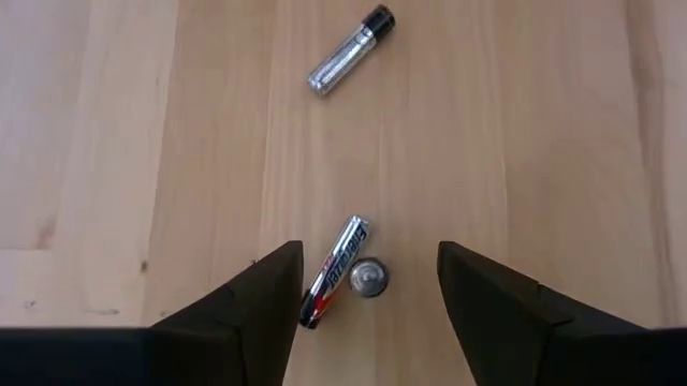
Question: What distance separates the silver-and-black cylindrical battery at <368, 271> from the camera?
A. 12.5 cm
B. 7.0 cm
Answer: A.

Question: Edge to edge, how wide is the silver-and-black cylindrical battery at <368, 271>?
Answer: 1.4 cm

